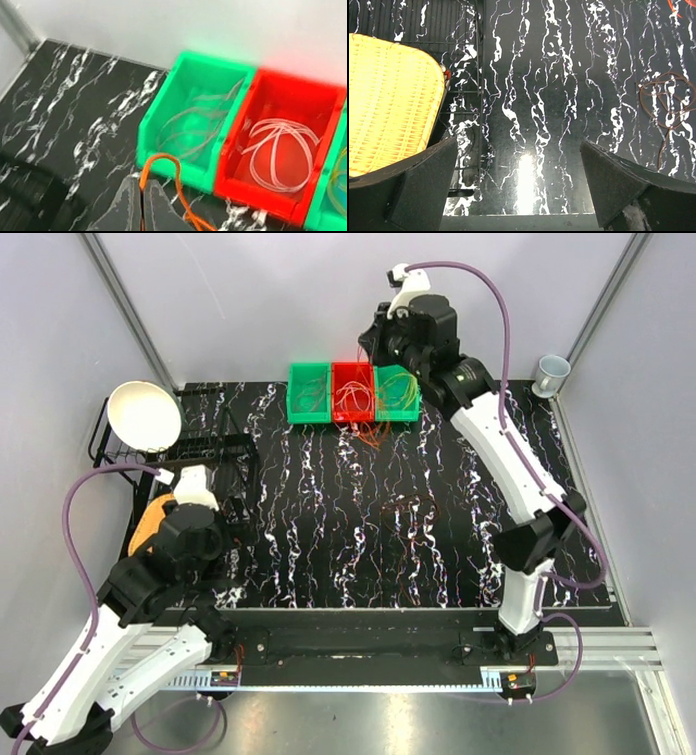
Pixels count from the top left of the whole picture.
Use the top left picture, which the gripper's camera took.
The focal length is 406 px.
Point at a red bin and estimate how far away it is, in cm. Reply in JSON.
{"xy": [328, 104], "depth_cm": 54.6}
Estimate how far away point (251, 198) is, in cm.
51.9
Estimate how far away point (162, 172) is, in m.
0.580
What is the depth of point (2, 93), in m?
0.790
